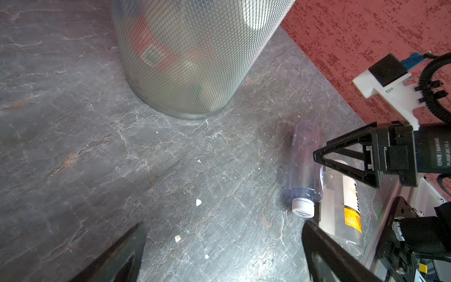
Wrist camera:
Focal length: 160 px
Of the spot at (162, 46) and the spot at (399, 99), the spot at (162, 46) is lower.
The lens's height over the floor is 0.239 metres.
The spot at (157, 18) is 0.137 metres above the floor.
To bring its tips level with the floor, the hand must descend 0.139 metres.
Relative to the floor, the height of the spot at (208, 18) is 0.160 metres.
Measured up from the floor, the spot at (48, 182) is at 0.000 metres.
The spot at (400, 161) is 0.154 metres above the floor.
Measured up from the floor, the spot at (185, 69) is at 0.097 metres.
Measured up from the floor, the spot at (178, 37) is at 0.131 metres.
